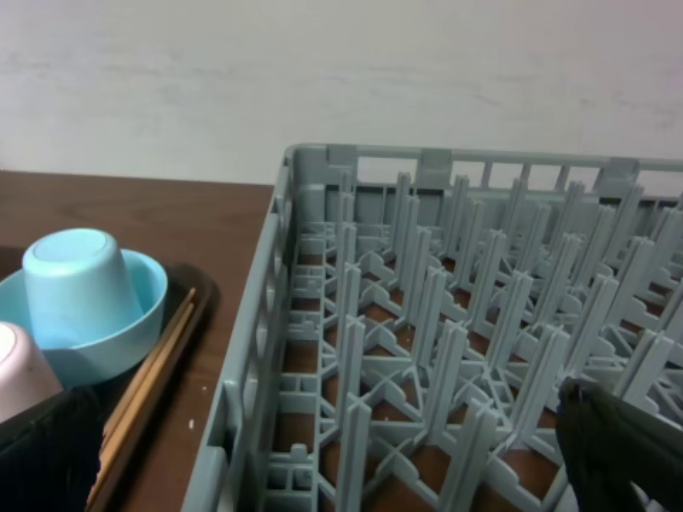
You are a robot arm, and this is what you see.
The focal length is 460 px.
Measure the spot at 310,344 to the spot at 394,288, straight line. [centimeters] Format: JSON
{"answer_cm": 10.7}

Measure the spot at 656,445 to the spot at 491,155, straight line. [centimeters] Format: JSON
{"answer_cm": 39.7}

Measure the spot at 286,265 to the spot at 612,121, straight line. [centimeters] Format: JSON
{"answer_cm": 42.3}

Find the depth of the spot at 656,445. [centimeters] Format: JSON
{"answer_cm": 6.9}

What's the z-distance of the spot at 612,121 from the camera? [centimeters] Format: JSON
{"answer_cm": 53.0}

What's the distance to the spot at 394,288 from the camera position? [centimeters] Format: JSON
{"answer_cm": 40.8}

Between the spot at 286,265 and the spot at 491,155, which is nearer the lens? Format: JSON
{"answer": "spot at 286,265"}

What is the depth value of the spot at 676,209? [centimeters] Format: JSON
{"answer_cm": 40.7}

